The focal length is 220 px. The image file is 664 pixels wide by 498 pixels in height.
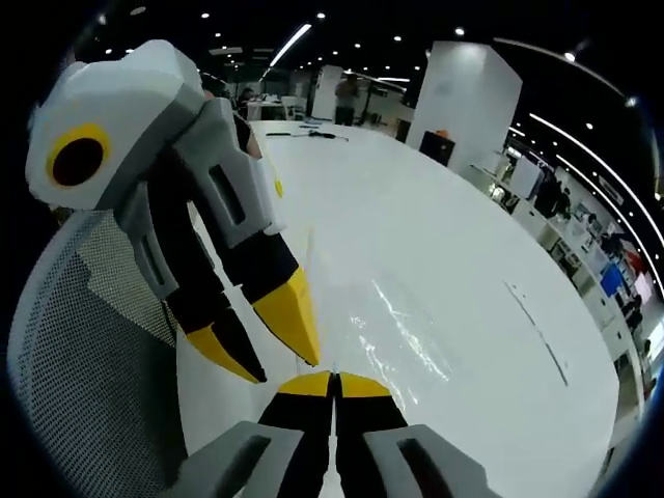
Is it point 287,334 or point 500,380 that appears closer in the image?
point 287,334

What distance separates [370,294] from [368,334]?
62mm

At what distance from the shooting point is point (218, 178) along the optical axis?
75 millimetres

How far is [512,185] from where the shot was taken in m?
1.65

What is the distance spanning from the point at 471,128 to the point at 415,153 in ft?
5.38

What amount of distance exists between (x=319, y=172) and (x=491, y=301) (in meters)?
0.52

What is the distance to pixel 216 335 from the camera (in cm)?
9.8

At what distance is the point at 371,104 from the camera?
4324mm

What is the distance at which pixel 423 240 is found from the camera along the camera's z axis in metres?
0.41

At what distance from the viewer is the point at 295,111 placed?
397.1cm

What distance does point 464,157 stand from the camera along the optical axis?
2068 millimetres

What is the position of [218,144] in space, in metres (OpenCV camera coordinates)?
(-0.045, -0.046, 0.068)

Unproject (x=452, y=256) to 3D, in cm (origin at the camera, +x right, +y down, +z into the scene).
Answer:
(24.0, -1.3, 39.5)

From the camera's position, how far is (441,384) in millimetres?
202

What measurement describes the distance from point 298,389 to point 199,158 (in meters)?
0.10

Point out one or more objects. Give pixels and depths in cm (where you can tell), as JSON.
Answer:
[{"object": "clear zip bag", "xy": [409, 326]}, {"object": "white worktop", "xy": [467, 270], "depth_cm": 37.3}]

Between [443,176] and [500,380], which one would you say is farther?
[443,176]

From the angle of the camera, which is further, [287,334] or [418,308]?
[418,308]
